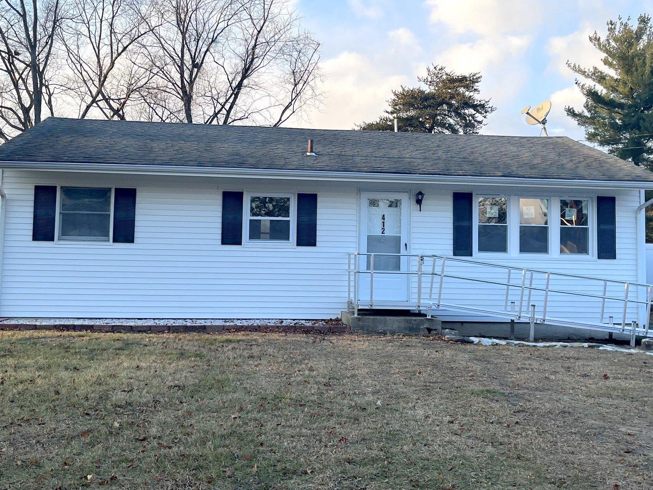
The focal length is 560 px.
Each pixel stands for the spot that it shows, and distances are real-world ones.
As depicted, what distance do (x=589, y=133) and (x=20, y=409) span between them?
2746 cm

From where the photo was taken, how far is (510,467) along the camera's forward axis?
3.93 meters

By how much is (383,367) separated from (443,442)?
2545 mm

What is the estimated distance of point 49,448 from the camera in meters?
4.02

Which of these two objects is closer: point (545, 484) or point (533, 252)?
point (545, 484)

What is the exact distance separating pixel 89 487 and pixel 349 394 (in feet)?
9.13

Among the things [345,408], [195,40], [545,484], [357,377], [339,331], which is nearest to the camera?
[545,484]

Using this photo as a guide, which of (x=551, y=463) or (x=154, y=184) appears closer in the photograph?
(x=551, y=463)

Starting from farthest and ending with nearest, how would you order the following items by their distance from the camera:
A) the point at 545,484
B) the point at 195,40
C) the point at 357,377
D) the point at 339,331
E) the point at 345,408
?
1. the point at 195,40
2. the point at 339,331
3. the point at 357,377
4. the point at 345,408
5. the point at 545,484

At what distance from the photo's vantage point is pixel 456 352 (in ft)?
26.4

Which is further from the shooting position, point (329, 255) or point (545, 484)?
point (329, 255)

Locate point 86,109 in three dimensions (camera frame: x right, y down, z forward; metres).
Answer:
(-9.85, -5.55, 22.94)

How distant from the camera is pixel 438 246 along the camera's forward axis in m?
10.9

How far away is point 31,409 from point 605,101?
27.3 metres

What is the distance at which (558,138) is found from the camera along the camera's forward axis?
14237 millimetres

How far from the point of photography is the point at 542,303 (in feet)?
36.1

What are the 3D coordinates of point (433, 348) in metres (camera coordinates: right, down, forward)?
(1.59, 1.53, 8.35)

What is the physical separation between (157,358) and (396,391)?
3088mm

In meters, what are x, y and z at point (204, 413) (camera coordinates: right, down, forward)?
(-1.07, 1.48, 4.90)

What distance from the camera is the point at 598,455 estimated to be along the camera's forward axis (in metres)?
4.22

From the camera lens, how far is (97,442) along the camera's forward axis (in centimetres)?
416

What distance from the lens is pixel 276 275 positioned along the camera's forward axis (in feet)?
34.6

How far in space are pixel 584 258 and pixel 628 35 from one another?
19719 mm
